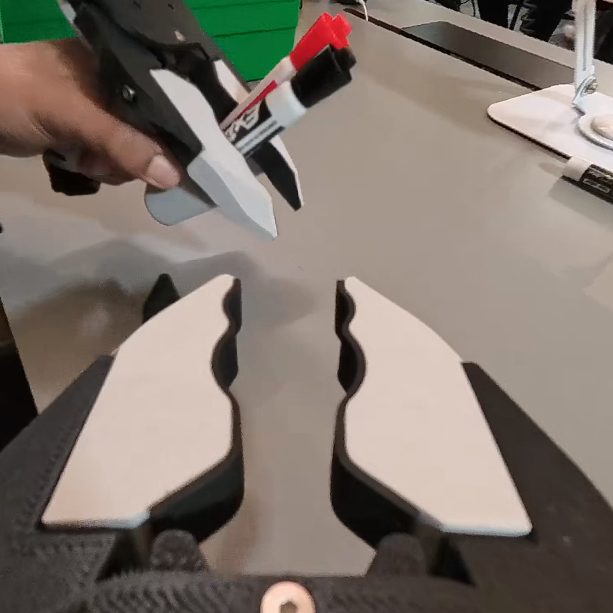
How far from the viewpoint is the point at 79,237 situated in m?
0.298

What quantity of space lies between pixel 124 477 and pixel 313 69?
0.182 metres

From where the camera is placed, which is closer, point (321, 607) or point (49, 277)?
point (321, 607)

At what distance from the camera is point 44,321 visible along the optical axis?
0.247 meters

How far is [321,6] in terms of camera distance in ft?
2.385

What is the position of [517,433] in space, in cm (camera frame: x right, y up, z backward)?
(3.7, -2.3, -8.0)

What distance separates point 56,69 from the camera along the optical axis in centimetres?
20.6

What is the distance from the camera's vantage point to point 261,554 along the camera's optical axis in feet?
0.578

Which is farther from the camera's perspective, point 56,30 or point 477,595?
point 56,30

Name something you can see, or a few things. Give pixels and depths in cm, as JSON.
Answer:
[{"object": "grey table", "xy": [448, 321], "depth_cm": 26.9}, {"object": "green bin", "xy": [248, 8], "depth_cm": 43.7}]

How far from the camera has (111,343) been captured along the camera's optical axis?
0.240m

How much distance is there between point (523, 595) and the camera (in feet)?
0.188

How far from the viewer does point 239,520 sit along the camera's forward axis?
184mm

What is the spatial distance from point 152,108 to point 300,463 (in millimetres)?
170

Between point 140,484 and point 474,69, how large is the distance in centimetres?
64.1

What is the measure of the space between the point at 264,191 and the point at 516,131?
34.9 centimetres

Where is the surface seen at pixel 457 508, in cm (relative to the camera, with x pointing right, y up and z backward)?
(2.2, -3.0, -6.7)
